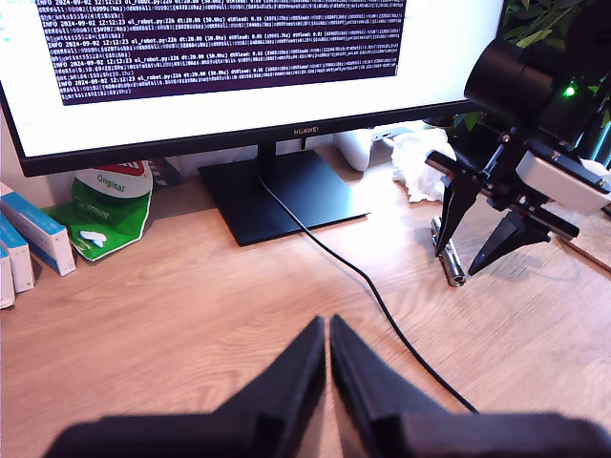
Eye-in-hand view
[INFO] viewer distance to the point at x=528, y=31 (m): 0.636
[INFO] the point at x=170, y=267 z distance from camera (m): 0.472
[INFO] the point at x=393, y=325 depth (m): 0.425
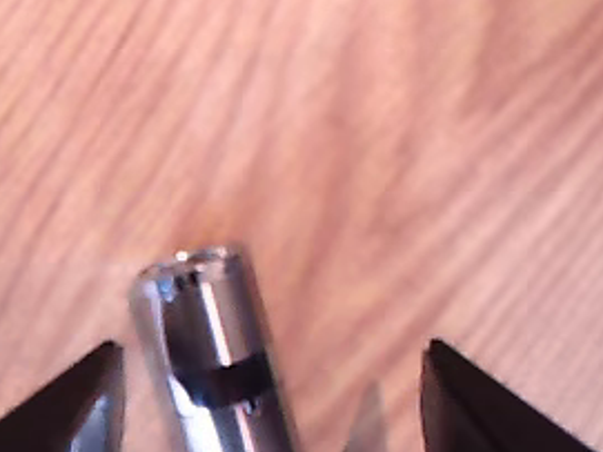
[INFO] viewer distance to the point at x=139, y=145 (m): 0.149
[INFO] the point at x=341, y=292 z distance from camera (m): 0.161
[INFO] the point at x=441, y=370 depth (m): 0.123
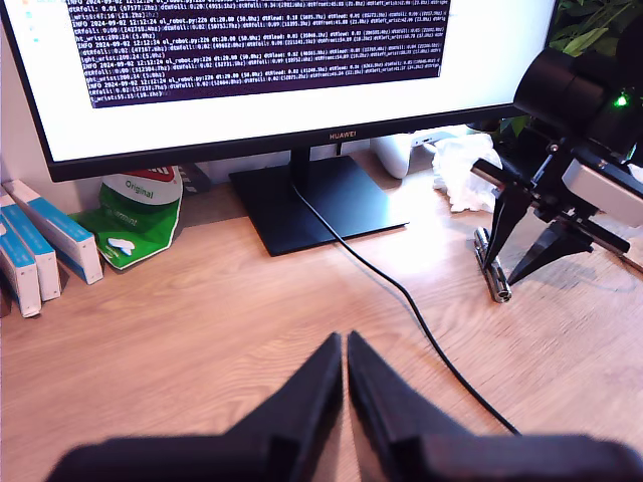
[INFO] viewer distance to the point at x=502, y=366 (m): 0.412
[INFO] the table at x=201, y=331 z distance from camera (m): 0.419
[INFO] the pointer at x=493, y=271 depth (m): 0.487
